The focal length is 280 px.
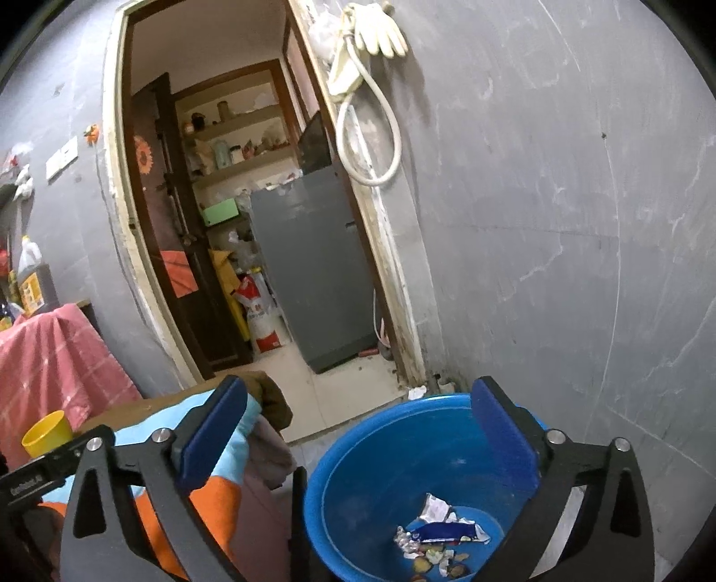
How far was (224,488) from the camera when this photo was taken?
15.8 centimetres

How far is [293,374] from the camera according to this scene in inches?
51.70

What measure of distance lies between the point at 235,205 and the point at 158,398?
159.9 cm

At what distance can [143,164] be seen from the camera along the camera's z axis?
108.9 centimetres

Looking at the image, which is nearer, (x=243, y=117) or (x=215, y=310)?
(x=215, y=310)

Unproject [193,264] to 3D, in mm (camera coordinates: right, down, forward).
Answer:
(-911, -190, 1354)

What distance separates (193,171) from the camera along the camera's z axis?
156.6cm

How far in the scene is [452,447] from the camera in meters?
0.339

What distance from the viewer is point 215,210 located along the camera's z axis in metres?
1.589

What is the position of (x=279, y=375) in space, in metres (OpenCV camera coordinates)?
(-0.386, 0.398, 1.341)

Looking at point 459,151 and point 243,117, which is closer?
point 459,151

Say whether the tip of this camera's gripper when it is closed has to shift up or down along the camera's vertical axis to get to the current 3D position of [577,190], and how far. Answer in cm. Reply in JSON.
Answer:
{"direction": "up", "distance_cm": 19.2}

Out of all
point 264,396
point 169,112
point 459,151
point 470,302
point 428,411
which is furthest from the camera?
point 169,112

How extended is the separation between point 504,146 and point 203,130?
2.017 m

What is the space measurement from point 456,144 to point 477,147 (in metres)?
0.063

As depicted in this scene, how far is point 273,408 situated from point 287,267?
76.2cm

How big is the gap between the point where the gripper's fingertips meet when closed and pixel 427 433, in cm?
28.0

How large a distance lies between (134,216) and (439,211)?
87.1cm

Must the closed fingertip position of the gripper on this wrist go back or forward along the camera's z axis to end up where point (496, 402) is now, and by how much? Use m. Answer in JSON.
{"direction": "back", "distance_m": 0.042}

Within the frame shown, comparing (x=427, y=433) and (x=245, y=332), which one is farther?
(x=245, y=332)

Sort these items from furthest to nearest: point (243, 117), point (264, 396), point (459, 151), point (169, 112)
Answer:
1. point (243, 117)
2. point (169, 112)
3. point (459, 151)
4. point (264, 396)

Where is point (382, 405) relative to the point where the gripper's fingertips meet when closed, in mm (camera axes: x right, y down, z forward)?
(97, 350, 808)

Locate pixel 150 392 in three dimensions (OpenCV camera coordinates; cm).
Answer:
(-66.0, 30.4, 66.6)

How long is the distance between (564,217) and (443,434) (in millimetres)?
374

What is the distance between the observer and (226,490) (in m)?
0.156

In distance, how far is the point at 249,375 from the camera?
1.161ft

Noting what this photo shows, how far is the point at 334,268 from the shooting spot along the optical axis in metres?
1.152
